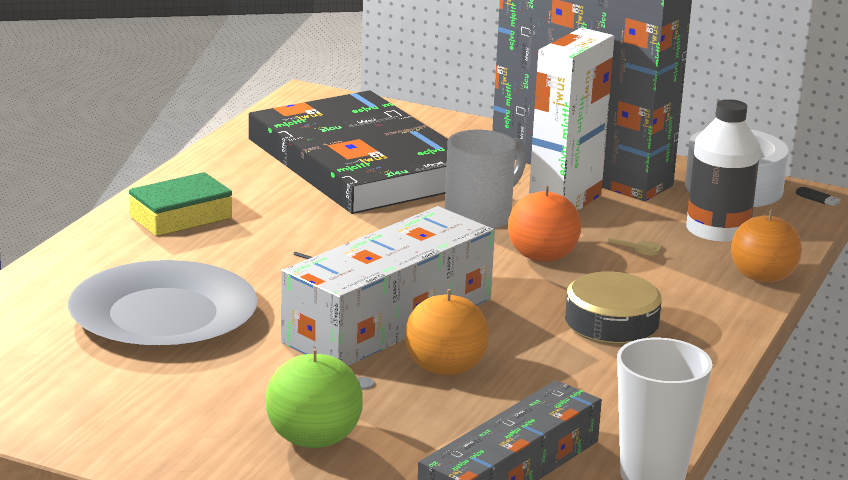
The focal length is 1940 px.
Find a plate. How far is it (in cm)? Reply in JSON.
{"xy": [162, 302], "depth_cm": 176.1}
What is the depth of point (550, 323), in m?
1.761
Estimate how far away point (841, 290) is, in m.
2.355
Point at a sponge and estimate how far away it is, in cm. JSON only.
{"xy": [180, 203], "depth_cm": 189.7}
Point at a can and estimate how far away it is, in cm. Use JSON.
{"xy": [613, 307], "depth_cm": 171.7}
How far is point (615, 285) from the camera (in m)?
1.757
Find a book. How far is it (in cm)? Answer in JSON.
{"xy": [355, 149], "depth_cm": 203.5}
